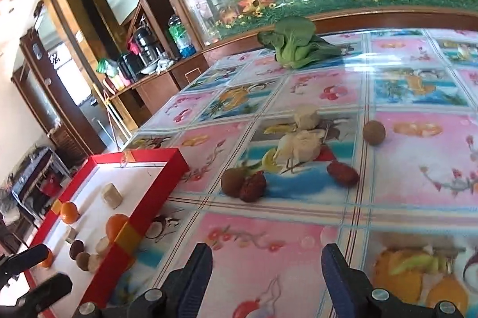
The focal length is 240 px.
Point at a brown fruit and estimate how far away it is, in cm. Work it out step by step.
Pixel: (233, 177)
Endpoints: (227, 195), (236, 168)
Apparent span = sqrt((236 - 227)^2 + (195 - 168)^2) = 28 px
Actual span: about 2.6 cm
Distance from the camera = focal length * actual span / apparent span = 240 * 2.6 / 28 = 22.3 cm
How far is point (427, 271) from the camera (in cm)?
11.5
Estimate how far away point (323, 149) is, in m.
0.224
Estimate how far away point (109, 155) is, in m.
0.347
